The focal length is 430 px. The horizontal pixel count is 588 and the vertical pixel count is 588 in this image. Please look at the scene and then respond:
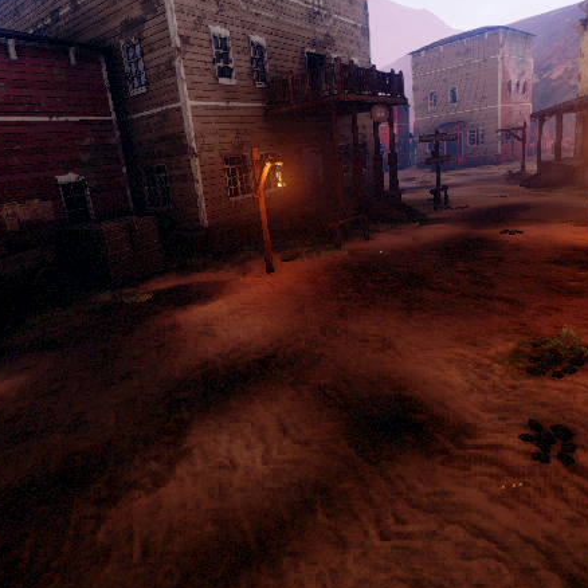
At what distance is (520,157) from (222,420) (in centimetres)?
4674

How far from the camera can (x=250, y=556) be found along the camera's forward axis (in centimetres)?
355

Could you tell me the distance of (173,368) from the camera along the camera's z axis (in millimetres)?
6864

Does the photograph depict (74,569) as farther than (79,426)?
No

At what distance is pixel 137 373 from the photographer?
6804 mm

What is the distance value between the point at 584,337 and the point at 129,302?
9.28m

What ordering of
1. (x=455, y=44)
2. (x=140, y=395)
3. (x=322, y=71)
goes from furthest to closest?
(x=455, y=44), (x=322, y=71), (x=140, y=395)

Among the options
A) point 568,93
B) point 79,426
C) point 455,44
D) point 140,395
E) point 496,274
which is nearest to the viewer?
point 79,426

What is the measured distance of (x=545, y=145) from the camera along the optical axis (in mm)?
50734

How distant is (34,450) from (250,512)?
9.81 feet

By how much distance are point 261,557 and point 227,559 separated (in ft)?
0.88

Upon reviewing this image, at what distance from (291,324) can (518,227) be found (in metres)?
9.55

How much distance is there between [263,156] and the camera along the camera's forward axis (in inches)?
630

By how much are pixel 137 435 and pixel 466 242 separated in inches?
432

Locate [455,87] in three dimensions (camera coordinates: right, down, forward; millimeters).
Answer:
(14765, -19059, 39944)

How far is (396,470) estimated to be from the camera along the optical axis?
4334 mm

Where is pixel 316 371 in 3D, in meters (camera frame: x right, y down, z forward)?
(0.30, 1.11, 6.35)

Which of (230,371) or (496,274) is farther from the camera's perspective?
(496,274)

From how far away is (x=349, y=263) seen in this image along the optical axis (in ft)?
39.6

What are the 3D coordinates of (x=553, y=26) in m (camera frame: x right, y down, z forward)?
(41.86, -43.58, 71.03)

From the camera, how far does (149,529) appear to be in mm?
3855

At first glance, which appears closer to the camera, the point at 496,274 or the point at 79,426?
the point at 79,426

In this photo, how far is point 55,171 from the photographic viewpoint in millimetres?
12291
